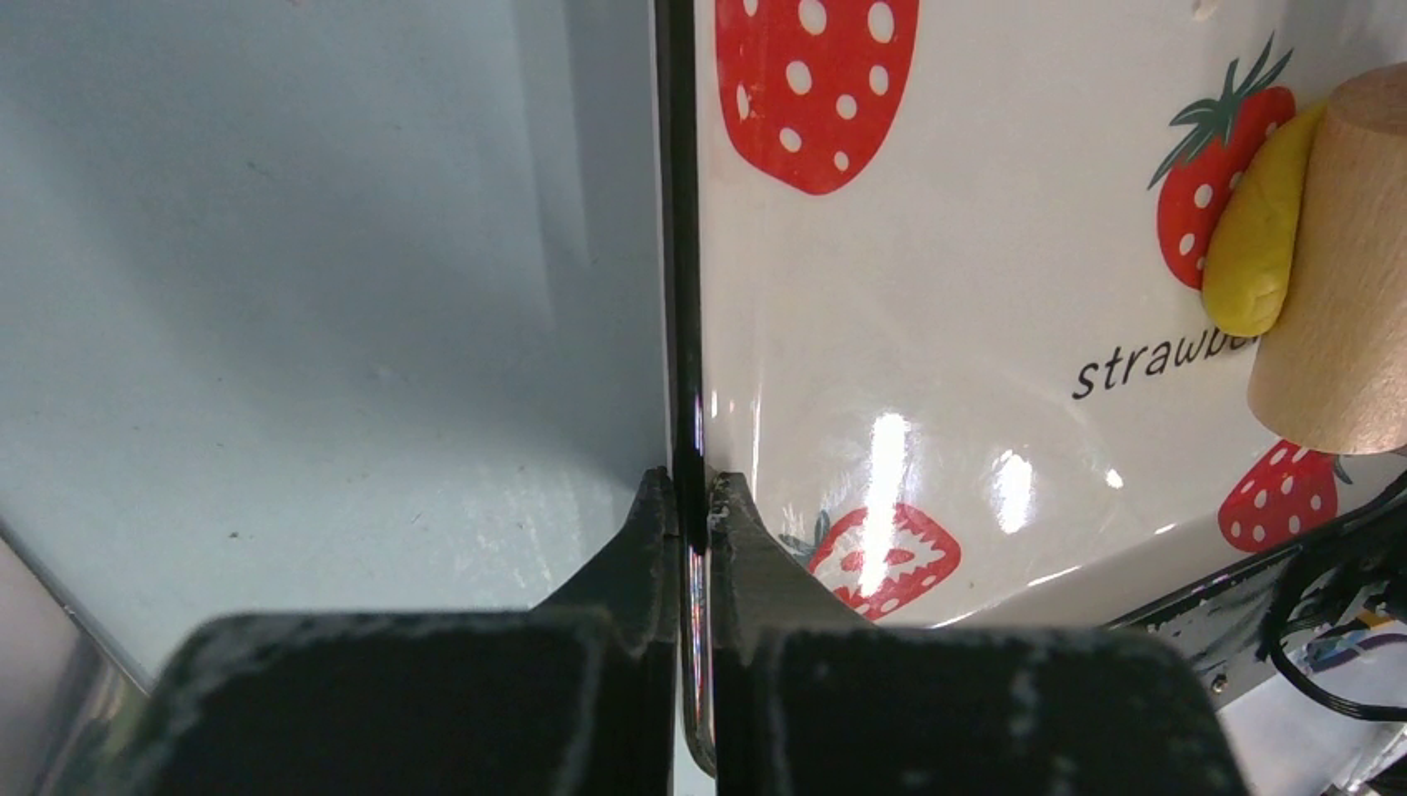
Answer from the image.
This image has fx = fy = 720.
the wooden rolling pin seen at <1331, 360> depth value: 185 mm
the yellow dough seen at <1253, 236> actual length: 51 mm
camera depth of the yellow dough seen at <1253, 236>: 177 mm
